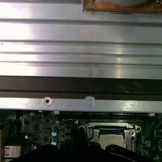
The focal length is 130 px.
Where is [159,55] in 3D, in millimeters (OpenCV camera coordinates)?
(151, -49, 270)

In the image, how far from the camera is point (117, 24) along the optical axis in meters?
0.26

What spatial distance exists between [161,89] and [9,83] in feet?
0.27

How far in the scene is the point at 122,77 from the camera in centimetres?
26.3

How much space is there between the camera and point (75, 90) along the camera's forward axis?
72 mm

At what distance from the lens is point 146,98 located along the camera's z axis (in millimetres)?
76

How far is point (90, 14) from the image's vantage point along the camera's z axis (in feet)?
0.83

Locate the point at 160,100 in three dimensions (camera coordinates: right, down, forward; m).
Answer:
(0.043, 0.011, 0.076)

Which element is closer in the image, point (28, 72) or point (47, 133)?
point (47, 133)

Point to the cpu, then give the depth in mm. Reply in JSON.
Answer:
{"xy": [111, 139], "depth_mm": 215}

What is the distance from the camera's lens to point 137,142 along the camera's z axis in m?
0.23

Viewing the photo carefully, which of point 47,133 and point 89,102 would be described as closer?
point 89,102

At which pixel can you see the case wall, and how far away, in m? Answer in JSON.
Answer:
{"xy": [70, 84], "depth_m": 0.072}

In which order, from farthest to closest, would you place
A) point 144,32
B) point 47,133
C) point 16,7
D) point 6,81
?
point 144,32, point 16,7, point 47,133, point 6,81

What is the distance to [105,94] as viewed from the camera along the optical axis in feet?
0.24

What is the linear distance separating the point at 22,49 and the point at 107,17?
0.562 feet

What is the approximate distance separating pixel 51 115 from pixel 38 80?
0.16m

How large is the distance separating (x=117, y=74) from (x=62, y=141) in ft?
0.51

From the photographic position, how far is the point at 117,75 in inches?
10.33
